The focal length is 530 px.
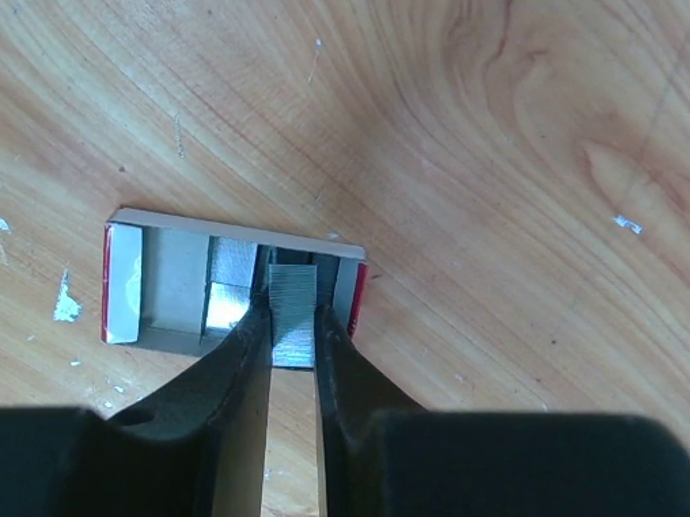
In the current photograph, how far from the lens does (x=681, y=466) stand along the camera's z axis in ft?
0.11

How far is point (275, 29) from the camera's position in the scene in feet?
0.39

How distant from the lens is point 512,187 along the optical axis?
14.1 cm

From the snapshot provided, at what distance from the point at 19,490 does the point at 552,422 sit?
0.03 metres

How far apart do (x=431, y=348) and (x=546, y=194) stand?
56mm

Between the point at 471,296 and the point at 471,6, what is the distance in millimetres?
78

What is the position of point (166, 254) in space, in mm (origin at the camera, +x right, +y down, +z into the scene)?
(-47, -1, 137)

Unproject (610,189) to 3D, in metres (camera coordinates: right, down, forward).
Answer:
(0.070, -0.018, 0.143)

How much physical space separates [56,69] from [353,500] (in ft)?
0.39

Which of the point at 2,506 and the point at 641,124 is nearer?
the point at 2,506

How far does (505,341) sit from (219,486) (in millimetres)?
120

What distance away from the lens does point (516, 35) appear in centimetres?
12.4

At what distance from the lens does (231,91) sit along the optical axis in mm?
125

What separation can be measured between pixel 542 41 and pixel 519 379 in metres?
0.10

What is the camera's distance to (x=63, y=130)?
0.415ft

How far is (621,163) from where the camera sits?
14.0 centimetres

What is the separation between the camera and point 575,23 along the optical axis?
12.3 centimetres

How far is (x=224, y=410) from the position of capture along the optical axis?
7.7 cm

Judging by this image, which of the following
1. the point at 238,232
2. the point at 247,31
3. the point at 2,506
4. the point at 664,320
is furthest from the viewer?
the point at 664,320

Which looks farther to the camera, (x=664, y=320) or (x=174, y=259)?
(x=664, y=320)

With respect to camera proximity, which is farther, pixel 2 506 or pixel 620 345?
pixel 620 345

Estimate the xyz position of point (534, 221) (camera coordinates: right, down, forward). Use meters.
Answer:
(0.051, -0.010, 0.146)

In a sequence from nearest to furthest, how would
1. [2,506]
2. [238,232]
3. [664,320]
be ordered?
[2,506]
[238,232]
[664,320]
